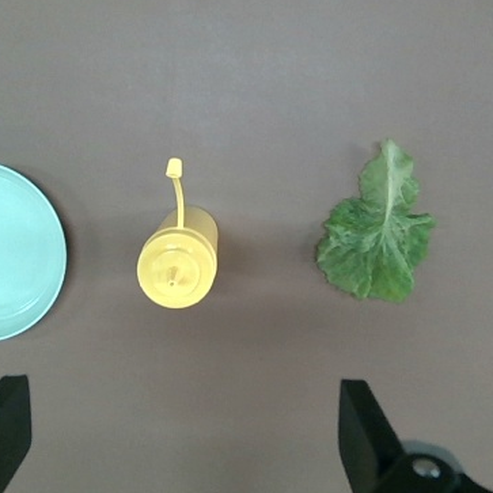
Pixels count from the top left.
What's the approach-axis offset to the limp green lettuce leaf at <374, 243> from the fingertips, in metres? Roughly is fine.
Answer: Still 0.39 m.
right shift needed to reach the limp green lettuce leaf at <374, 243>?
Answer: yes
